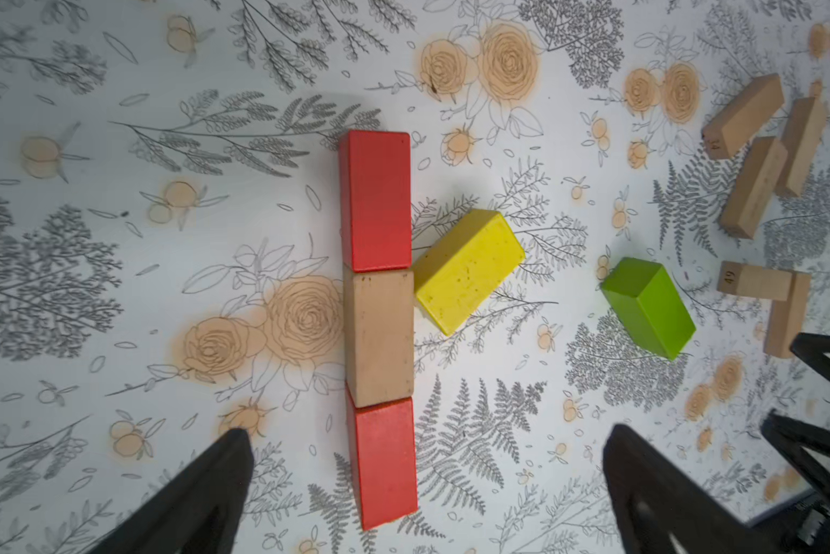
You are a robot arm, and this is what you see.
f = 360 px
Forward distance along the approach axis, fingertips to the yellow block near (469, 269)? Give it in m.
0.093 metres
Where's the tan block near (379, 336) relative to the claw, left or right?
left
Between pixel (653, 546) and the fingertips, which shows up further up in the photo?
the fingertips
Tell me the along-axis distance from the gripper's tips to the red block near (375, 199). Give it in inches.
3.5 inches
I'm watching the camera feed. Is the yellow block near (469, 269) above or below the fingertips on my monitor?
above
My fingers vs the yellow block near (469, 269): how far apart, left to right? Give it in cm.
right: 2.3 centimetres
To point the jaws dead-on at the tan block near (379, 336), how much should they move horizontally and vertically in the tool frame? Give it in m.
left: 0.020 metres and down: 0.026 metres
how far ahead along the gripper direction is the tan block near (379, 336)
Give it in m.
0.069 metres
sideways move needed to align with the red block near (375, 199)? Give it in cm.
left: 2.1 centimetres
